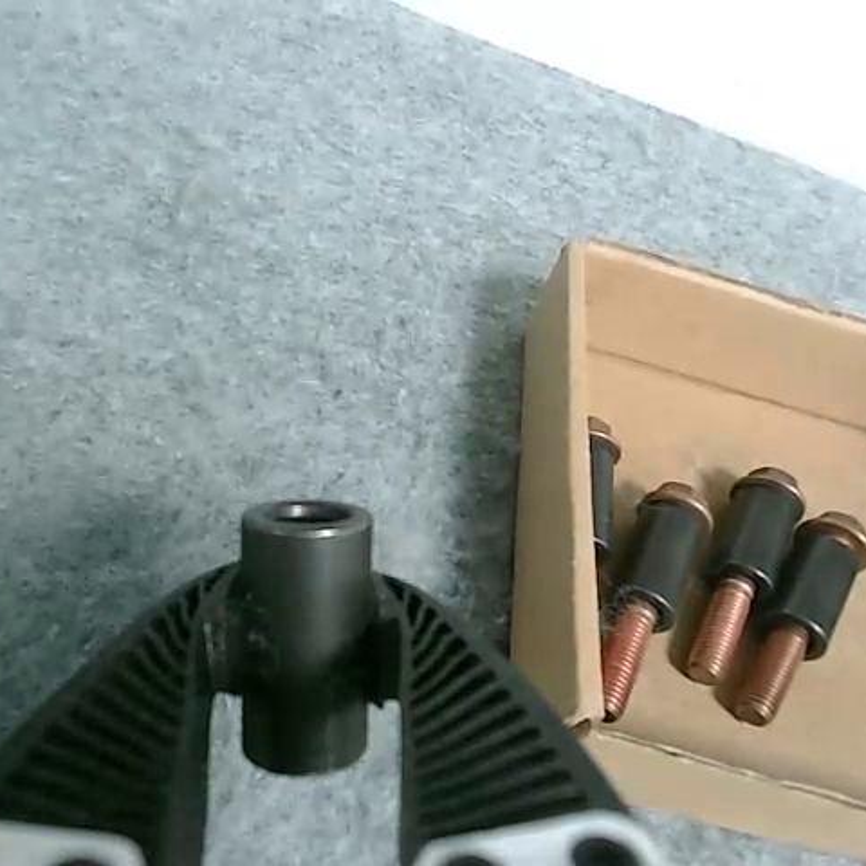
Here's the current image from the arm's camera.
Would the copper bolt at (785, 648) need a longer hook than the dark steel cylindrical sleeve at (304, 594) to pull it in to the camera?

yes

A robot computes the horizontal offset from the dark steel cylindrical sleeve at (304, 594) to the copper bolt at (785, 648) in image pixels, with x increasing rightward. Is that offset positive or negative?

positive

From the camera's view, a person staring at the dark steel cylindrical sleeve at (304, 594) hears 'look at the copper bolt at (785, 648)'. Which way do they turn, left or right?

right

